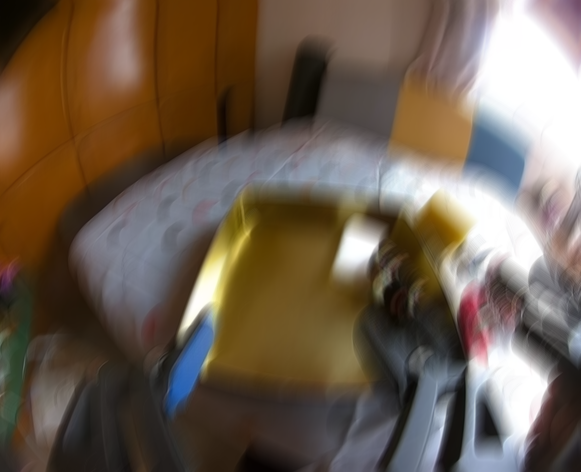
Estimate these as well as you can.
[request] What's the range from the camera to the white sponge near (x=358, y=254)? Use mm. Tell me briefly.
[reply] It's roughly 280 millimeters from the lens.
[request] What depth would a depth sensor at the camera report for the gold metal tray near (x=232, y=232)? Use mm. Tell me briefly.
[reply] That's 313 millimeters.
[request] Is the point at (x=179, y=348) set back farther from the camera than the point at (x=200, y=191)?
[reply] No
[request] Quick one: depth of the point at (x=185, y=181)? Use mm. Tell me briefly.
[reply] Roughly 469 millimeters.
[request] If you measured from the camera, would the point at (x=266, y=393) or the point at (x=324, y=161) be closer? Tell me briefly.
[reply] Closer: the point at (x=266, y=393)
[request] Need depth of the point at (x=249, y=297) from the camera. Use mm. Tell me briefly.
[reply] Maybe 258 millimeters.
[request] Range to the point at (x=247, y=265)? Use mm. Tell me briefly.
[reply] It's roughly 294 millimeters from the lens.
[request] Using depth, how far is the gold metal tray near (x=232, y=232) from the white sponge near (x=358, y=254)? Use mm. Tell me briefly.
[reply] My estimate is 176 millimeters.
